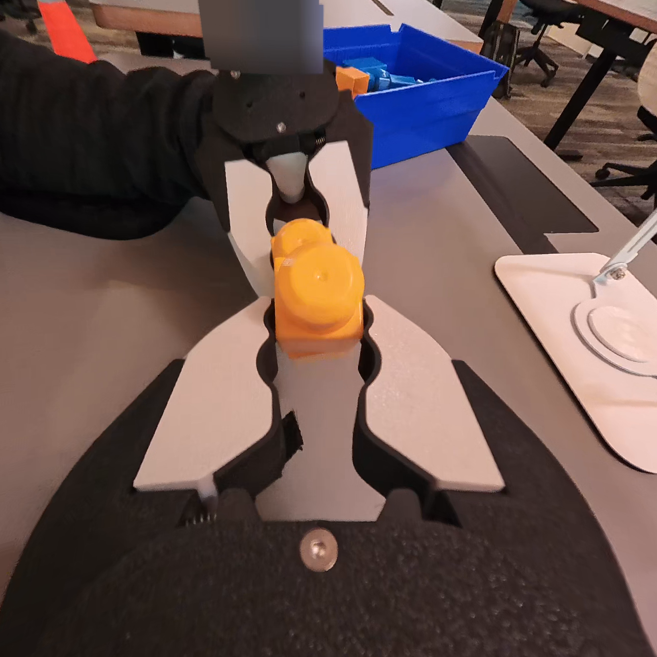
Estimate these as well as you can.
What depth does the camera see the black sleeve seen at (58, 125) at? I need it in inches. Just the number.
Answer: 10.1
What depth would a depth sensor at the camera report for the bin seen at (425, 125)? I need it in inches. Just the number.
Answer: 17.2
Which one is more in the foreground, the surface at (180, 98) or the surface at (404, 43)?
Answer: surface at (180, 98)
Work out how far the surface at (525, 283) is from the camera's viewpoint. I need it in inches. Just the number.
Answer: 13.6
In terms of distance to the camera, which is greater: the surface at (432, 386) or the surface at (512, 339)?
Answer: surface at (512, 339)
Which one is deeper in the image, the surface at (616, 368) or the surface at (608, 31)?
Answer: surface at (608, 31)
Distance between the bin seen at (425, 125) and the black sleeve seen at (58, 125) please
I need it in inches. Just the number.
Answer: 16.2
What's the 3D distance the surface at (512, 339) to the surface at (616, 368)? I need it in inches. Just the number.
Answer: 3.5
